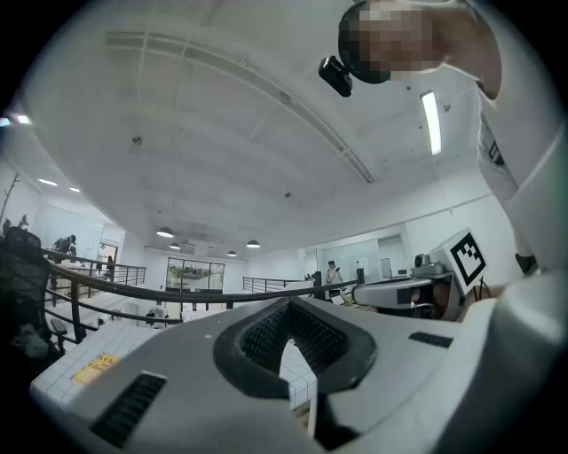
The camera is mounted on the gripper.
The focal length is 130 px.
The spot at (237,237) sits 6.76 meters from the camera.
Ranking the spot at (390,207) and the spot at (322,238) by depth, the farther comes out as the spot at (322,238).
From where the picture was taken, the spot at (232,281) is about 6.29 meters away.
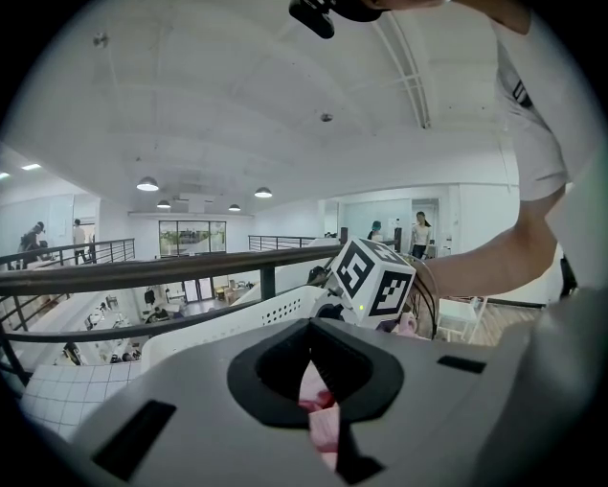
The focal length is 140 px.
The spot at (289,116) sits 2.48 meters from the camera.
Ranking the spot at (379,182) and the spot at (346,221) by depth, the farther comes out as the spot at (346,221).
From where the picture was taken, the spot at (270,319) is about 0.28 meters away.
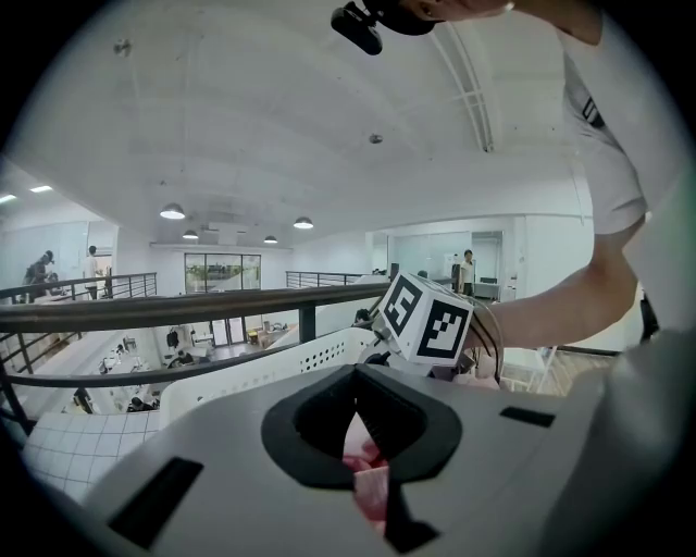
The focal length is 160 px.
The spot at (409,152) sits 2.79 meters from the camera.
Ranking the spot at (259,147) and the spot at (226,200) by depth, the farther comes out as the spot at (226,200).
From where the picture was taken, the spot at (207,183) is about 3.13 meters away.
